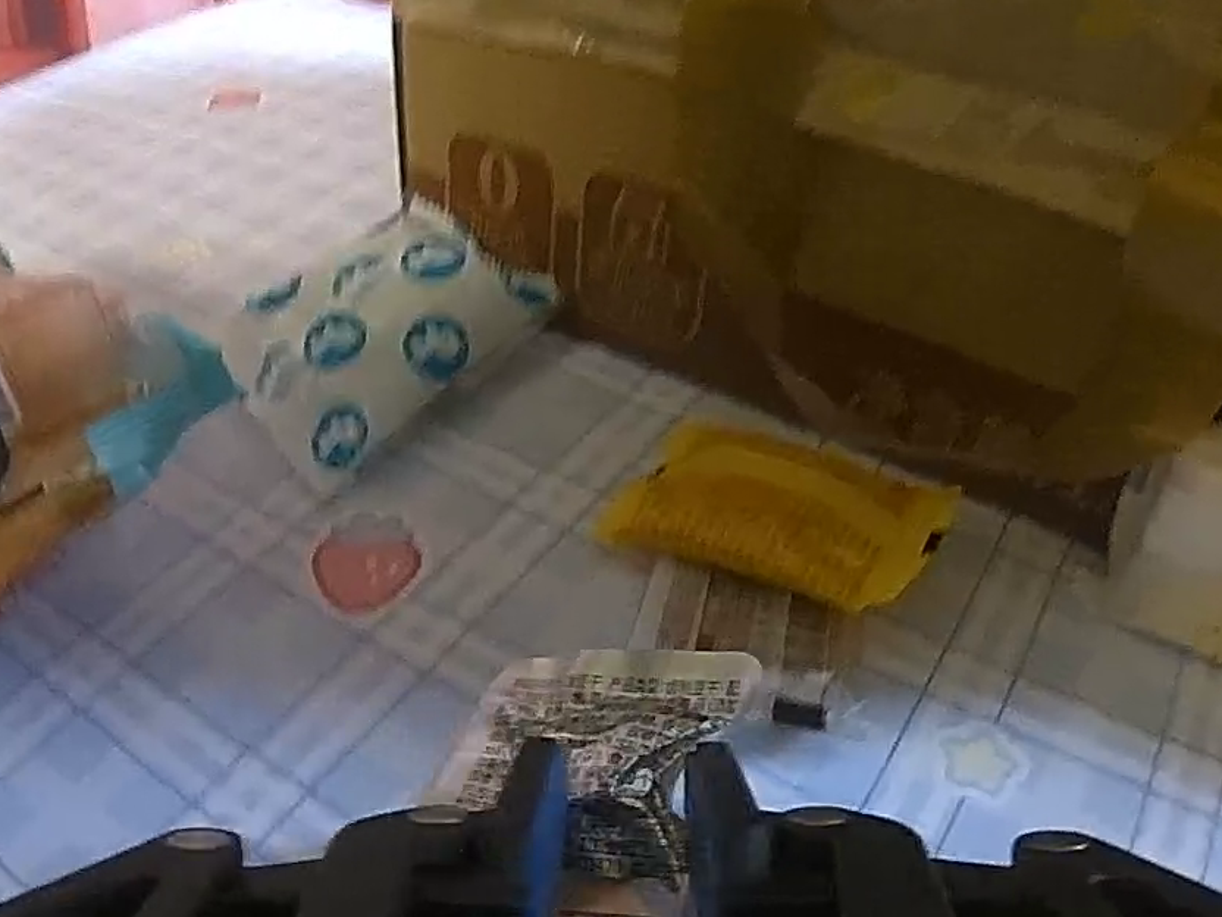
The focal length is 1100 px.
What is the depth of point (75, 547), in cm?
23.5
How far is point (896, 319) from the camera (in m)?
0.241
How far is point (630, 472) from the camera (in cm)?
26.1
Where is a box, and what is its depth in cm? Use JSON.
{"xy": [1022, 8], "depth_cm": 18.6}
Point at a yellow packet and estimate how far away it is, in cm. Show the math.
Location: (754, 506)
Edge pixels: (641, 476), (928, 556)
Span in the image = √((928 - 641)² + (556 - 476)²) = 298 px
Actual span ≈ 6.6 cm
Distance from the camera = focal length × actual span / span in the image = 1100 × 6.6 / 298 = 24.4 cm
